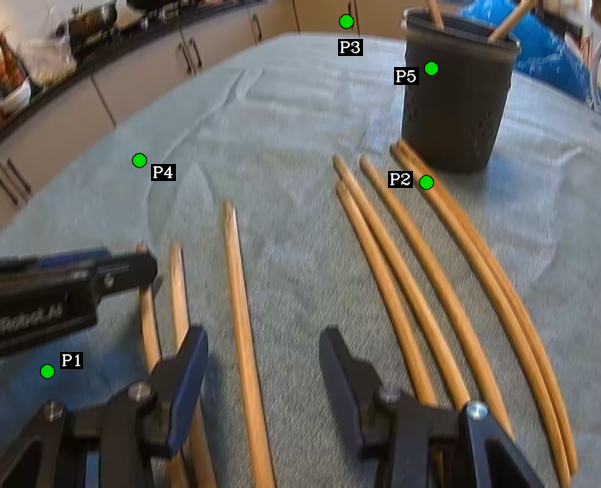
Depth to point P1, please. 11.1 cm.
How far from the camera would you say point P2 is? 16.3 cm.
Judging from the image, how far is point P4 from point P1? 18.7 cm.
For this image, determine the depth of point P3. 119.1 cm.
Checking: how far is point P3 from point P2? 148.1 cm.
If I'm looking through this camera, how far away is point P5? 13.8 cm.
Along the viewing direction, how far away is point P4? 23.1 cm.
